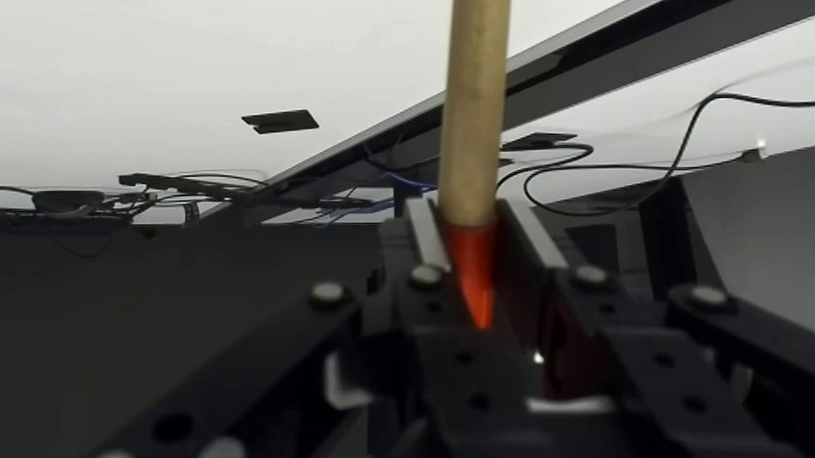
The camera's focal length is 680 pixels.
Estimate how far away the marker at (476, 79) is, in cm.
15.2
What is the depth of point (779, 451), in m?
0.08
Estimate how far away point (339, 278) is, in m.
1.75
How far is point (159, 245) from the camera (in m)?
1.56
